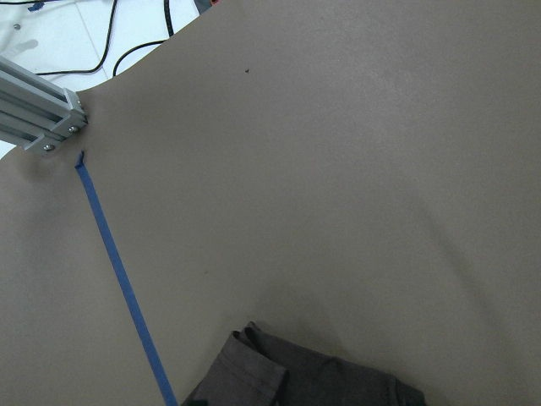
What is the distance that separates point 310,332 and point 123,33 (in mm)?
465

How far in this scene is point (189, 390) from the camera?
1.021ft

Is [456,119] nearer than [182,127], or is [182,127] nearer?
[456,119]

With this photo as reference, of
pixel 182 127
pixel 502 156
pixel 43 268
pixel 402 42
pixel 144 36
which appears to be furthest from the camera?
pixel 144 36

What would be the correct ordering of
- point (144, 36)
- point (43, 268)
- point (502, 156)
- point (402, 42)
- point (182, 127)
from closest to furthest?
point (502, 156)
point (402, 42)
point (182, 127)
point (43, 268)
point (144, 36)

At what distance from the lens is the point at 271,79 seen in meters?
0.33

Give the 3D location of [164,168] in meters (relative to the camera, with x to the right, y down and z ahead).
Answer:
(-0.097, -0.030, 0.353)

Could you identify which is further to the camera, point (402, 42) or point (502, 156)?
point (402, 42)

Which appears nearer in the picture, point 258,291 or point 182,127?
point 258,291

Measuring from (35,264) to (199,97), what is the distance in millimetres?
228

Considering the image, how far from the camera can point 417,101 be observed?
29.4 cm

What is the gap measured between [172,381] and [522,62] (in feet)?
1.18

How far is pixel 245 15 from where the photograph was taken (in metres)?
0.35

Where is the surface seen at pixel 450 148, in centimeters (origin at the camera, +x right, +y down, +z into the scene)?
(12.9, -3.8, 28.1)

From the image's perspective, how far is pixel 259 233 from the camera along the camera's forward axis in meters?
0.32

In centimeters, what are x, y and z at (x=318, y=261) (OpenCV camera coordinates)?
(3.6, 4.6, 29.7)

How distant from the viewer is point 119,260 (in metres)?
0.35

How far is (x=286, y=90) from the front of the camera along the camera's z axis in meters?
0.33

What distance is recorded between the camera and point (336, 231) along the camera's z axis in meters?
0.30

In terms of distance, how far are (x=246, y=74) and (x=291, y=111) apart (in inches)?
2.19

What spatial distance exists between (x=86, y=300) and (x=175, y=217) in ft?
0.37

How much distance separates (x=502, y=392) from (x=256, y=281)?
181 millimetres

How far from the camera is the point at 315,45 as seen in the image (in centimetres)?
32.7
